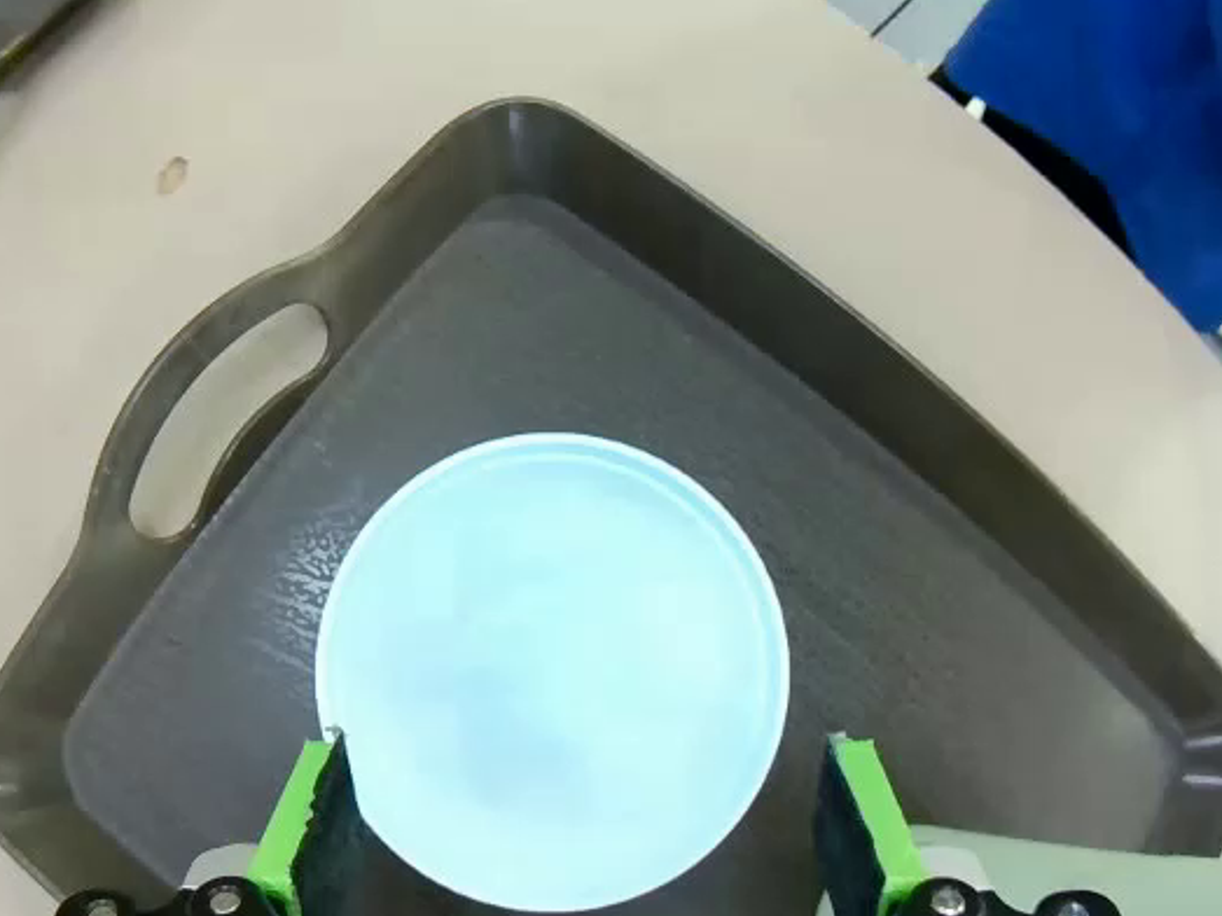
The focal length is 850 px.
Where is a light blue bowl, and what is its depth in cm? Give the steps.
Pixel: (557, 664)
Endpoints: (458, 454), (653, 890)
Apparent size = sqrt((653 - 458)^2 + (890 - 454)^2) = 478 px
True size: about 11.3 cm
Depth = focal length * true size / apparent size = 850 * 11.3 / 478 = 20.1 cm
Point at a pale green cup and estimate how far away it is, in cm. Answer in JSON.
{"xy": [1167, 914], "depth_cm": 11.7}
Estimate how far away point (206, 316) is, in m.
0.217
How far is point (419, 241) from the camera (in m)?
0.258
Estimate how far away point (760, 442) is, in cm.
26.7
